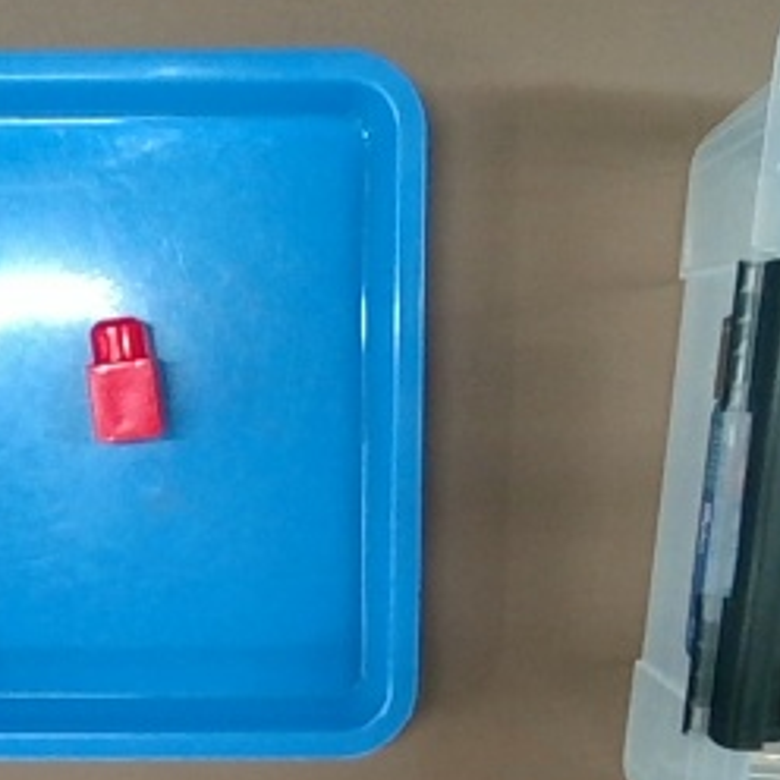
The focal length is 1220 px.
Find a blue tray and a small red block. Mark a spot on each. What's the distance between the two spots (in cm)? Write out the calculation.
Blue tray: pixel (268, 564), depth ≈ 61.6 cm
Small red block: pixel (127, 388), depth ≈ 56.9 cm
Offset in the image plane ≈ 10.5 cm
Depth offset = 61.6 - 56.9 = 4.7 cm
Total distance = √(offset in the image plane² + depth offset²) = √(10.5² + 4.7²) = 11.5 cm
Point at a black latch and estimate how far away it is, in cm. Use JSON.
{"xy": [772, 504], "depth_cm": 43.6}
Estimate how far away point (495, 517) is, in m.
0.613
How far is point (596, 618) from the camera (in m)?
0.621
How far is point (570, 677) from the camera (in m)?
0.626
